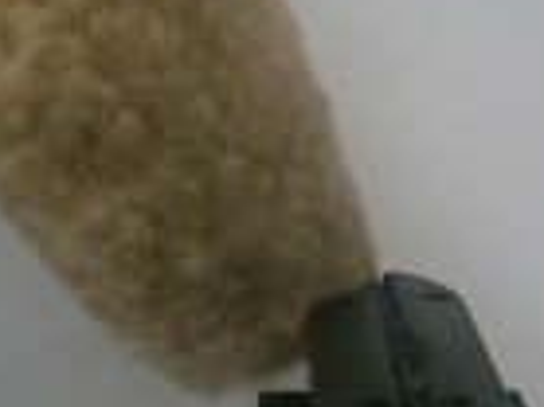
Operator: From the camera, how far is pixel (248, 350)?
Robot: approximately 122 millimetres
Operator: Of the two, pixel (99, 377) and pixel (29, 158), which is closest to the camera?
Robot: pixel (29, 158)
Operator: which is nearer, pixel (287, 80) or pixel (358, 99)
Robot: pixel (287, 80)
